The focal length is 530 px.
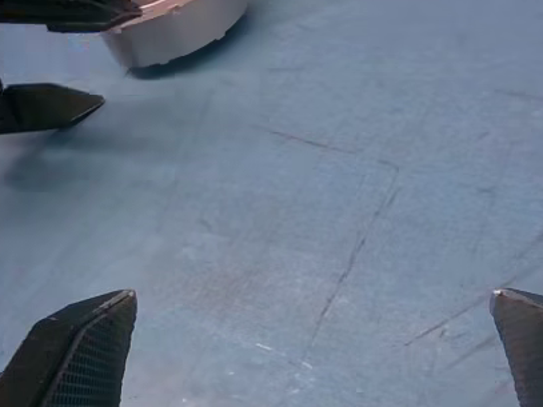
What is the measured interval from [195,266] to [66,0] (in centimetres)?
14.4

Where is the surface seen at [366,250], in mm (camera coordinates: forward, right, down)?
(188, 33, 17)

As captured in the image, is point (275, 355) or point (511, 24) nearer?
point (275, 355)

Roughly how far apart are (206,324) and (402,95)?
0.450ft

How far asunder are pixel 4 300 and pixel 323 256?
0.458 feet

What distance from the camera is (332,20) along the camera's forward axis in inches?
12.35

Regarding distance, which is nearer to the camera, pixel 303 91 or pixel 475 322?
pixel 475 322

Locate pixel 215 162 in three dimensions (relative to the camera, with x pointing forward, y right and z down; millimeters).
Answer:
(248, -27, -19)

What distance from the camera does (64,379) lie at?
6.8cm

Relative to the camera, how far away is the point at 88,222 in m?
0.243

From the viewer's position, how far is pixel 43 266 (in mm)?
230

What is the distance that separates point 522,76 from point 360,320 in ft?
0.445

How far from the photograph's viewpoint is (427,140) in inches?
8.63

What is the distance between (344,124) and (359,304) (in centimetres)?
9.7

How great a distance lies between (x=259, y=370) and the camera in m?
0.165

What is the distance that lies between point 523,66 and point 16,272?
0.241m

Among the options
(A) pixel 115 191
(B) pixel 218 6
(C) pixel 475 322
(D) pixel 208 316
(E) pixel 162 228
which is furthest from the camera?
(B) pixel 218 6

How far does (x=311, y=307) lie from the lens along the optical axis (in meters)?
0.177

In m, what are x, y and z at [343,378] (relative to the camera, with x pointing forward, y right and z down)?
(0.156, 0.021, 0.052)

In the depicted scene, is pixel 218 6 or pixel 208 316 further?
pixel 218 6

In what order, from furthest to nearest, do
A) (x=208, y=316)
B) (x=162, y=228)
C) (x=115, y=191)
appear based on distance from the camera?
(x=115, y=191) → (x=162, y=228) → (x=208, y=316)

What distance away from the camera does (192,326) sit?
186 millimetres

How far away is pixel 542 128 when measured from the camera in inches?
8.13
